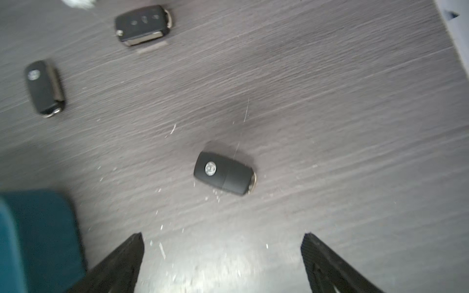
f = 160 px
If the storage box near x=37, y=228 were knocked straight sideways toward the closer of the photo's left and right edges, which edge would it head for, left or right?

Left

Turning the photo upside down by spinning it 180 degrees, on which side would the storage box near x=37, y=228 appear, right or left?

Right

